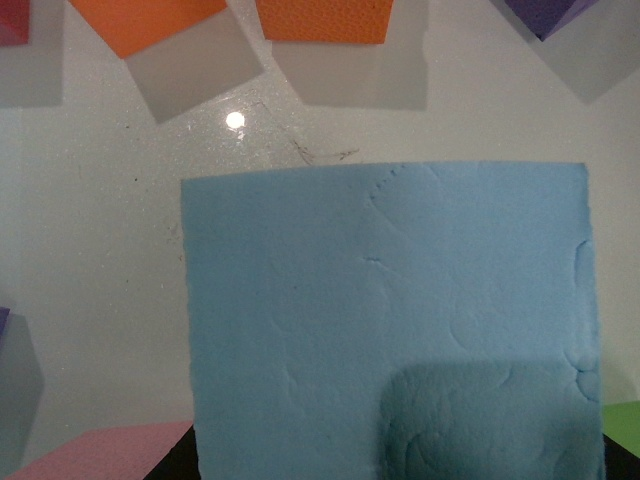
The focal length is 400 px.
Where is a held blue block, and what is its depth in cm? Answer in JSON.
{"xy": [390, 320], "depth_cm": 5.7}
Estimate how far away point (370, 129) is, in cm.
19.7
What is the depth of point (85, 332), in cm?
18.8
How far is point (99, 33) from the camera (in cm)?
18.2
